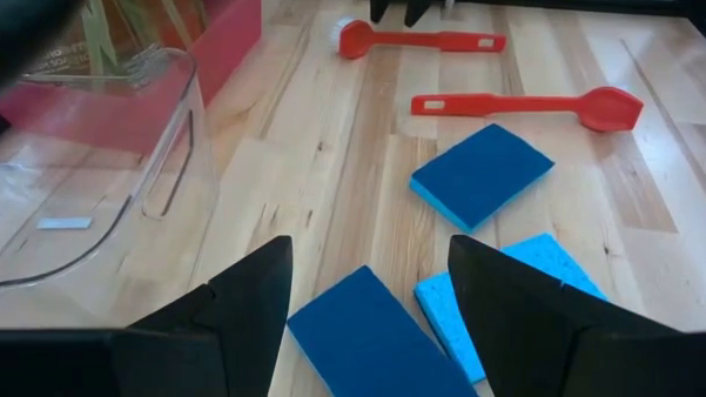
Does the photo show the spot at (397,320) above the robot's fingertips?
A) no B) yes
A
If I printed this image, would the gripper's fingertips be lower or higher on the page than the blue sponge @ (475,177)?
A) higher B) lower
B
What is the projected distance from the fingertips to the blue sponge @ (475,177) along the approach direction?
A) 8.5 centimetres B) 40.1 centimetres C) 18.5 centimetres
C
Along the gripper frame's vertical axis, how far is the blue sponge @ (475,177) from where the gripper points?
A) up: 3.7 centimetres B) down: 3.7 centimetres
B
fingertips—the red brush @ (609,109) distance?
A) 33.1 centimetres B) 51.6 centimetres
A
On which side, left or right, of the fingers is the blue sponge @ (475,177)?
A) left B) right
B
